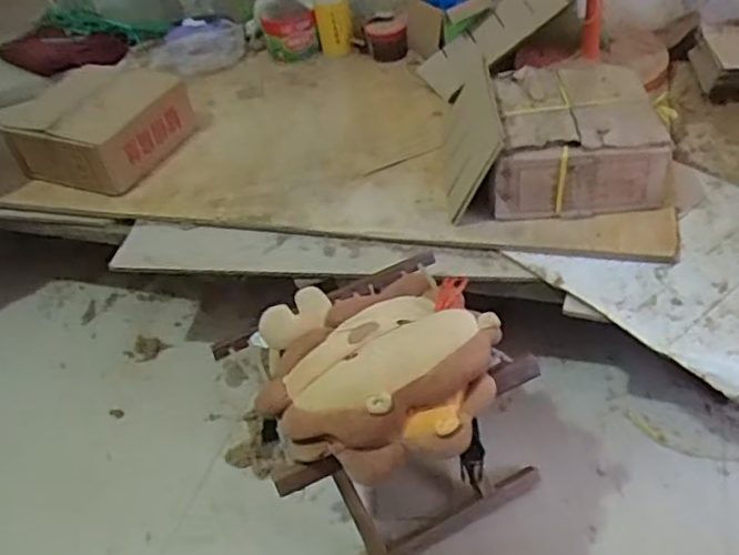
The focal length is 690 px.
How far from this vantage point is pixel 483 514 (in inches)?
40.76

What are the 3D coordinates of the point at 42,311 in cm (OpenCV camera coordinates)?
(-68.0, 7.0, 143.1)

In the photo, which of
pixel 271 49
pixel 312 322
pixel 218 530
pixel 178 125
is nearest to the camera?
pixel 312 322

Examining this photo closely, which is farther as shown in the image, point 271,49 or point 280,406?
point 271,49

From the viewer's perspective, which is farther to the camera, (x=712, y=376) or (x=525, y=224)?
(x=525, y=224)

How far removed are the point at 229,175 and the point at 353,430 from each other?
71.8 centimetres

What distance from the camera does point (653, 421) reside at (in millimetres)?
1136

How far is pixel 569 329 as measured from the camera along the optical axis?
3.940 ft

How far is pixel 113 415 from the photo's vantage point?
123.1cm

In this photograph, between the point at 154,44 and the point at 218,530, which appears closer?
the point at 218,530

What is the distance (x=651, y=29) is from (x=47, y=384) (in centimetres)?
144.2

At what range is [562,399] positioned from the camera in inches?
47.28

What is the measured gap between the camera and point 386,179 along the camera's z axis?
4.163ft

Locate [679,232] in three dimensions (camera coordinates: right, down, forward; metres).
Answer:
(0.489, -0.071, 1.084)

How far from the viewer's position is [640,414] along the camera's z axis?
1.149 metres

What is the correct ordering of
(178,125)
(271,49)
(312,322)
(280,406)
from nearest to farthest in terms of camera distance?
(280,406) → (312,322) → (178,125) → (271,49)

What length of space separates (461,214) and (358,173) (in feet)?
0.785

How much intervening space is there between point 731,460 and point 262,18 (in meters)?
1.273

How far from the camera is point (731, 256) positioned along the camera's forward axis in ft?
3.407

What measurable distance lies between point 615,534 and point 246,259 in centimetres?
71.0

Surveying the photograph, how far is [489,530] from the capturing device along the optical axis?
3.358 ft

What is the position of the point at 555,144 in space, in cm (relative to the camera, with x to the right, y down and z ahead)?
(28.8, -20.5, 106.5)

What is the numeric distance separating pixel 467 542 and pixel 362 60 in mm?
1032
